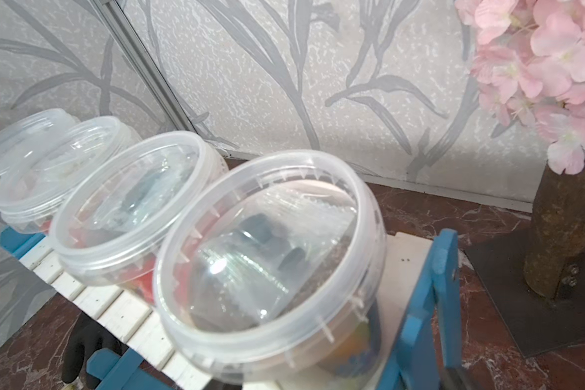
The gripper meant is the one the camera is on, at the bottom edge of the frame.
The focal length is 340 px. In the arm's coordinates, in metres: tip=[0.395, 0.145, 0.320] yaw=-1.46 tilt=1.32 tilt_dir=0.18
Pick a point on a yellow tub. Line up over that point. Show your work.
Yellow tub: at (267, 259)
Going straight down, the gripper lands at: (342, 379)
Error right in the picture ~ -0.017 m
Error up in the picture ~ 0.025 m
Picture right, in the arm's axes = (cos(yaw), sin(yaw)) = (cos(-1.46), sin(-1.46)) = (0.111, -0.994)
Picture up, in the arm's axes = (-sin(yaw), cos(yaw)) = (0.994, 0.111)
Move = error right * picture right + error up * picture up = -0.017 * (0.111, -0.994) + 0.025 * (0.994, 0.111) = (0.023, 0.020) m
New position = tip + move = (0.395, 0.145) + (0.023, 0.020) = (0.418, 0.165) m
Length of the move = sqrt(0.023**2 + 0.020**2) = 0.030 m
Lined up already (within 0.02 m)? 0.030 >= 0.02, so no
